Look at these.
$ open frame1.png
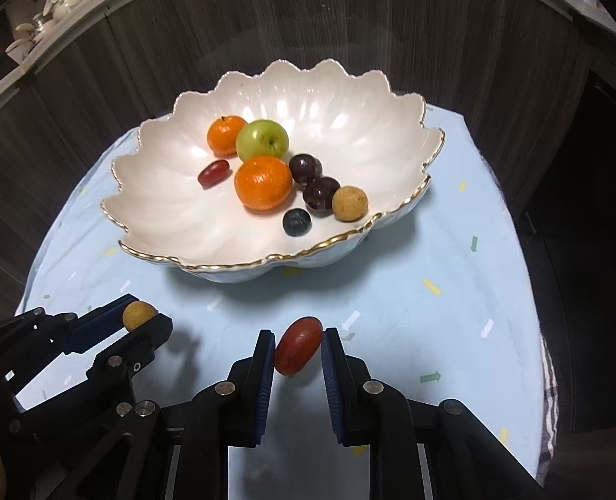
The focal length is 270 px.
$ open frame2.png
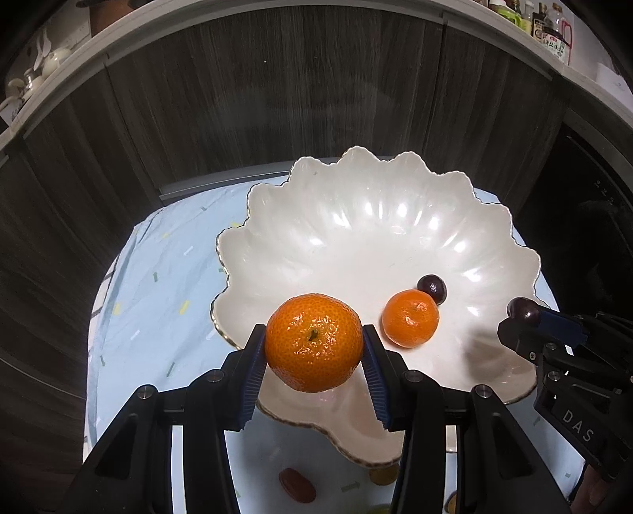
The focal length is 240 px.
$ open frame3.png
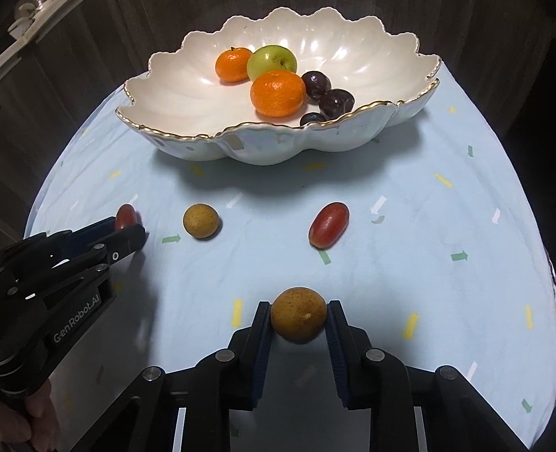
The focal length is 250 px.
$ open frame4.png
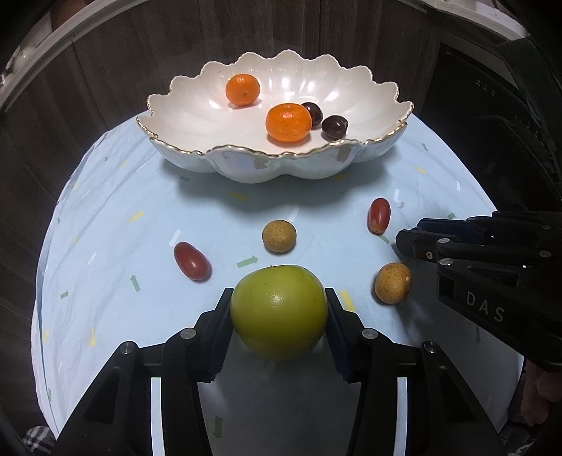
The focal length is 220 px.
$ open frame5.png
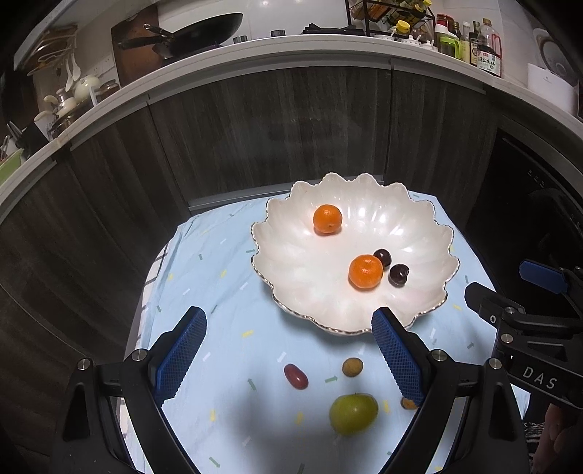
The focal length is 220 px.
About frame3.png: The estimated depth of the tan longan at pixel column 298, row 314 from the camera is 4.1 inches.
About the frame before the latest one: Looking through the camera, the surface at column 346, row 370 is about 2.5 inches away.
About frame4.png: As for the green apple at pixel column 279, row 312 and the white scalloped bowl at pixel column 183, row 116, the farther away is the white scalloped bowl.
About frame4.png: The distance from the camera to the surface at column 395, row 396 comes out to 1.7 inches.
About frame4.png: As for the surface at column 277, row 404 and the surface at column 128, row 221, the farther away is the surface at column 128, row 221.
